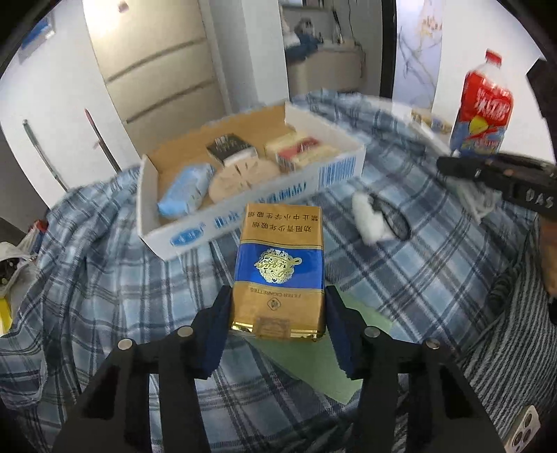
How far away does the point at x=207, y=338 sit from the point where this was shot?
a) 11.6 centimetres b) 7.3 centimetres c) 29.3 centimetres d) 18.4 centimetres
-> b)
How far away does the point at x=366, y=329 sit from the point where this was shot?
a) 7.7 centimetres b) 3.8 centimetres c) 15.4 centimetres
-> a)
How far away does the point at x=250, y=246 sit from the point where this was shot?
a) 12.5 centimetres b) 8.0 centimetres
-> a)
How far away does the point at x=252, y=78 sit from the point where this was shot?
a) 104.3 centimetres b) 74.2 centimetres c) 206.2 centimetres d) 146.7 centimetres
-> a)
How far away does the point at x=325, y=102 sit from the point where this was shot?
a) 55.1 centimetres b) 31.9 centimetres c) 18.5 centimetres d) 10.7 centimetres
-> b)
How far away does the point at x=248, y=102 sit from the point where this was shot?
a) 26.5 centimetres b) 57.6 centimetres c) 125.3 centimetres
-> c)
